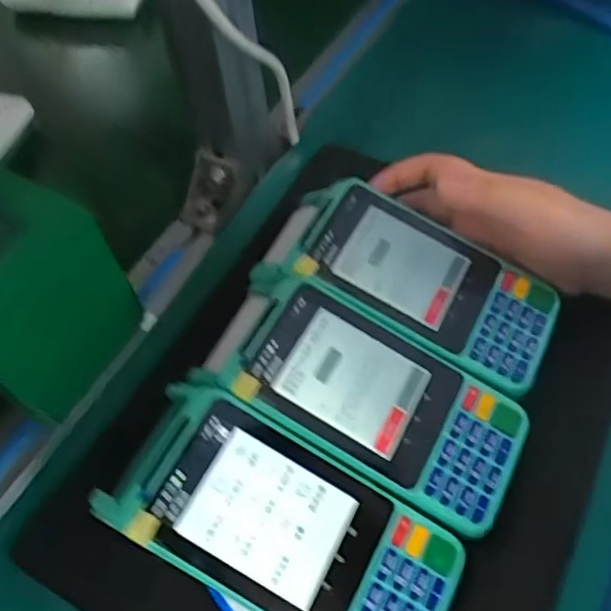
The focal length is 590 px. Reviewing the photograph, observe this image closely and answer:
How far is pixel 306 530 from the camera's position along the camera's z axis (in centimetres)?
26.5

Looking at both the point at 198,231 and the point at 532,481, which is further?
the point at 198,231

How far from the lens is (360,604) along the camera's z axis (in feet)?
0.841

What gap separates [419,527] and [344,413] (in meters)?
0.063

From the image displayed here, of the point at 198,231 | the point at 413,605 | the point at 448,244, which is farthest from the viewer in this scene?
the point at 198,231

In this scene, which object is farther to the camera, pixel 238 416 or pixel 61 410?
pixel 61 410

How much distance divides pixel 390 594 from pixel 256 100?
31.0 centimetres

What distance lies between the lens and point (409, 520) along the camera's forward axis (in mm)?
273

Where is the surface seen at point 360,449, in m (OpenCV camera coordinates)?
(0.026, 0.069, 0.283)

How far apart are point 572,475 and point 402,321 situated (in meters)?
0.129

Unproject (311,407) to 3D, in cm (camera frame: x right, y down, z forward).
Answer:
(0.3, 5.0, 28.7)

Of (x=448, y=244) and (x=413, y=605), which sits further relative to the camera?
(x=448, y=244)

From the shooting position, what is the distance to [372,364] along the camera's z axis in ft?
0.990

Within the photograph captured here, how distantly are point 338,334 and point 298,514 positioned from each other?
0.090 meters

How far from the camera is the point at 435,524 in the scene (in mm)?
277

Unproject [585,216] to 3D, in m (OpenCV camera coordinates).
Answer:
(0.148, -0.047, 0.309)

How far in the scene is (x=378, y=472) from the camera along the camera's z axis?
279mm

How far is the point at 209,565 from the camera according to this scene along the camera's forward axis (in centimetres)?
25.3

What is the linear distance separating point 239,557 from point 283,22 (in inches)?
18.77

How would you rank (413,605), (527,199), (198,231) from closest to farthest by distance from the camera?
(413,605) < (527,199) < (198,231)

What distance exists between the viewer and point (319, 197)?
37.1cm

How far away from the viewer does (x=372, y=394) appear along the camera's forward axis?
295 millimetres

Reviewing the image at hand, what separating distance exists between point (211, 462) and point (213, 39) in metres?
0.231
